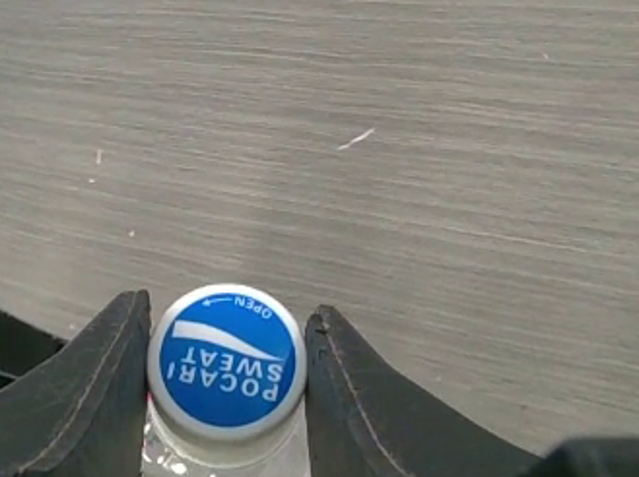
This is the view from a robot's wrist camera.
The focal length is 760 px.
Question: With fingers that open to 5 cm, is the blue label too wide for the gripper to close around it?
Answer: Nope

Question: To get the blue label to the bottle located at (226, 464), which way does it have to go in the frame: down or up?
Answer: Down

